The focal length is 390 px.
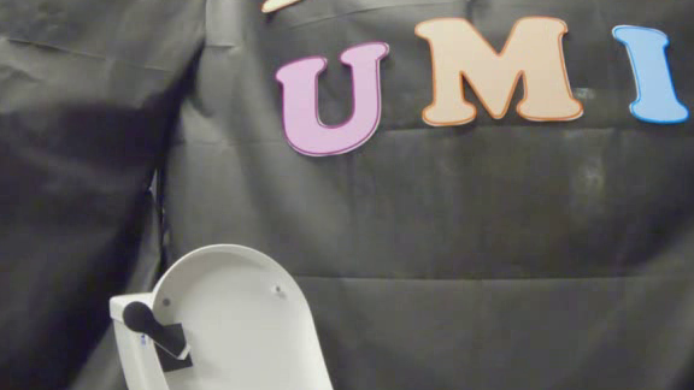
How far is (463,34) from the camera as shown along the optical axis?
0.828m

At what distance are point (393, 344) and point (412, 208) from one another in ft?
1.192

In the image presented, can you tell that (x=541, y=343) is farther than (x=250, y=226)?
No

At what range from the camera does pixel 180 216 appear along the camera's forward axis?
102.5 centimetres

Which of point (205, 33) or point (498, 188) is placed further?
point (205, 33)

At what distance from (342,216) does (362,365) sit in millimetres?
412

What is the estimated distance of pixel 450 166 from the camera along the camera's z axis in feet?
2.723

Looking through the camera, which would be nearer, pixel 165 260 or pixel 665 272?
pixel 665 272

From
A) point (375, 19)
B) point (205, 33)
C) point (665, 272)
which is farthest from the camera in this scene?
point (205, 33)

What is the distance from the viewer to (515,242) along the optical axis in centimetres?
77.7

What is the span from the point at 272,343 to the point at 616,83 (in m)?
0.970

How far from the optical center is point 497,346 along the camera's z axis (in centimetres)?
76.2

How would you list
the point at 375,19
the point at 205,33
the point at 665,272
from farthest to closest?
the point at 205,33
the point at 375,19
the point at 665,272

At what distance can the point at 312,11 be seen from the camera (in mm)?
1002

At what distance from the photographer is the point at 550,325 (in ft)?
2.392

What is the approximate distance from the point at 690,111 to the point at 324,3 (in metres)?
0.992

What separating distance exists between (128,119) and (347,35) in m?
0.602

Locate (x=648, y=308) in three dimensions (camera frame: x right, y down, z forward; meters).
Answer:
(0.662, 0.272, 0.652)

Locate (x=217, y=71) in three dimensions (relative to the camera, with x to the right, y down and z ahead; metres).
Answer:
(-0.393, -0.420, 1.069)

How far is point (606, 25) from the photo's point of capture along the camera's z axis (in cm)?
73.3

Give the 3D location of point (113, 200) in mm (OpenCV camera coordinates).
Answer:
(-594, -14, 873)

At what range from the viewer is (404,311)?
846mm

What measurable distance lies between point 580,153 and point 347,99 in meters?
0.547
